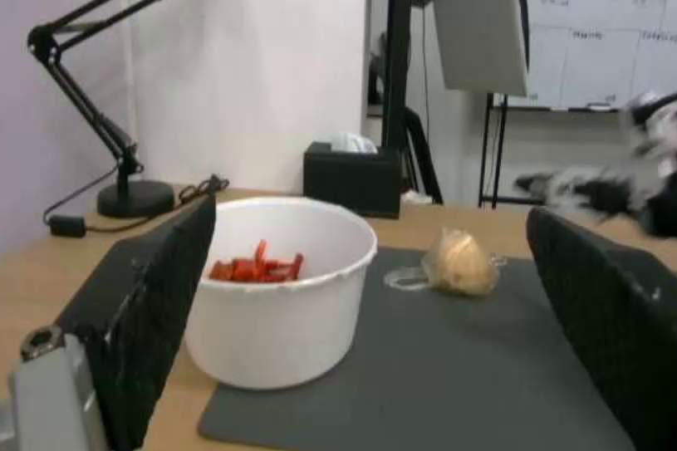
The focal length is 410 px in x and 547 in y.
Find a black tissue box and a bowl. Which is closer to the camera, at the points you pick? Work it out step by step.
Black tissue box: pixel (359, 183), depth ≈ 80.6 cm
Bowl: pixel (260, 336), depth ≈ 36.0 cm
Comparison: 36.0 < 80.6
Closer to the camera: bowl
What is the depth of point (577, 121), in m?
2.978
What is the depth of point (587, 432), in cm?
35.9
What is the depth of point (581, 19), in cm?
269.2
